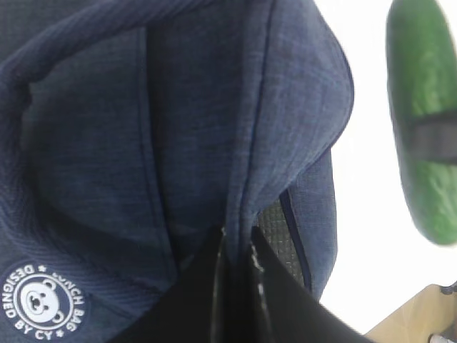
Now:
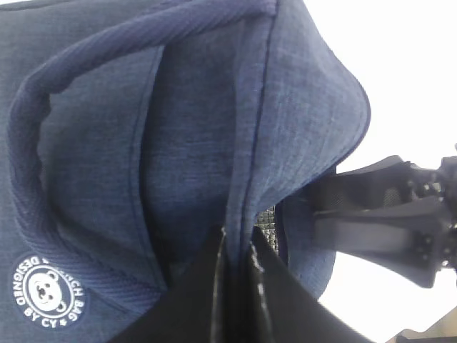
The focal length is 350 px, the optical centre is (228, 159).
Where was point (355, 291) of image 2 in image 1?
[375, 265]
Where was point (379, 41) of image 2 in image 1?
out of view
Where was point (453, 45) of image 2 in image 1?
out of view
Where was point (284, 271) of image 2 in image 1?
on the gripper
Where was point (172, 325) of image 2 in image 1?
on the gripper
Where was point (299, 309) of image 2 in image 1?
on the gripper
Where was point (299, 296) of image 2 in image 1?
on the gripper
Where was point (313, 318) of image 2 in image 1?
on the gripper
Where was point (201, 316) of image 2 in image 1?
on the gripper
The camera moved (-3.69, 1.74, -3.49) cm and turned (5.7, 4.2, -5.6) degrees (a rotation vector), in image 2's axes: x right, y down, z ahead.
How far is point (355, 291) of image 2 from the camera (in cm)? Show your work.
Match in image 1: (375, 265)
Lens distortion: small
With the camera's turn undone = (375, 265) rotated by (-5.7, -4.2, 5.6) degrees = (338, 314)
Parallax in y = 314 - 291 = 23 px
Pixels from centre = 314 - 159 = 155 px
Depth = (focal length * move down - pixels from centre * move ahead) / parallax = (350 * 1.74 - 155 * (-3.49)) / 23 = (609 - (-540.95)) / 23 = 1149.95 / 23 = 50.0 cm
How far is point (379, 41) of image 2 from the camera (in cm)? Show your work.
Match in image 1: out of view, so can't triangulate
Estimated depth ~ 56.9 cm
